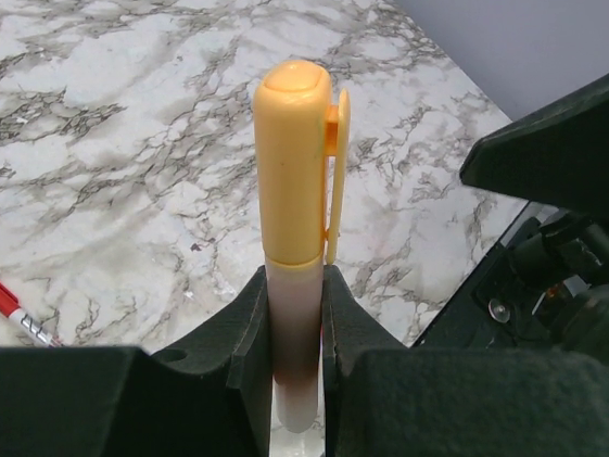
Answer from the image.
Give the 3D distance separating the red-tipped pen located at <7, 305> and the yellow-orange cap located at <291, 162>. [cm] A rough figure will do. 32 centimeters
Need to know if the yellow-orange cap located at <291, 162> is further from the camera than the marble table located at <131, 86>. no
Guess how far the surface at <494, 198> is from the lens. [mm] 603 millimeters
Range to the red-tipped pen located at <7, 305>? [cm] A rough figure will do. 32 centimeters
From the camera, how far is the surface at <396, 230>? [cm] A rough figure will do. 50 centimeters
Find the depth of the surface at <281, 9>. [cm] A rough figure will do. 62 centimeters
